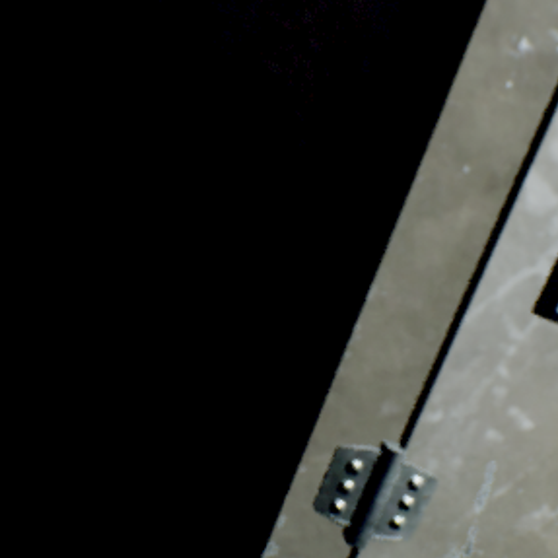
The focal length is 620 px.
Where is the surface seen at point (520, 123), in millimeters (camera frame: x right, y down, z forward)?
(186, -118, 487)

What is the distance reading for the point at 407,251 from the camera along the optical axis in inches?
19.8

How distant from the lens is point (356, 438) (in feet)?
1.76

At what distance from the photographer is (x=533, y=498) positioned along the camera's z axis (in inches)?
21.9

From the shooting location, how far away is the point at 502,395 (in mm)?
528

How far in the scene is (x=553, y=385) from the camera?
0.53 m

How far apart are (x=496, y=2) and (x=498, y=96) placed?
65 millimetres

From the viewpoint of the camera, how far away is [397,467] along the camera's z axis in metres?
0.53

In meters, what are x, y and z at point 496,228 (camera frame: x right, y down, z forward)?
(0.17, -0.04, 0.50)

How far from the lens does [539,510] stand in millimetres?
560

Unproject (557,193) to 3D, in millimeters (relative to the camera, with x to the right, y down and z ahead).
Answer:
(217, -65, 491)

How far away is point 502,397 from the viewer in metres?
0.53

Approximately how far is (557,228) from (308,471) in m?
0.29

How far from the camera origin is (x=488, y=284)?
1.65 ft
